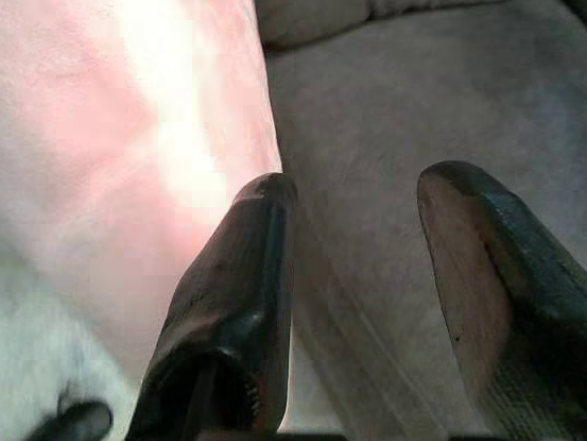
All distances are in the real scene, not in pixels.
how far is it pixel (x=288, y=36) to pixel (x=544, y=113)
approximately 310mm
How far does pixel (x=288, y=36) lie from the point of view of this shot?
approximately 400mm
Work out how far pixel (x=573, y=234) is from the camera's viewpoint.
approximately 443mm
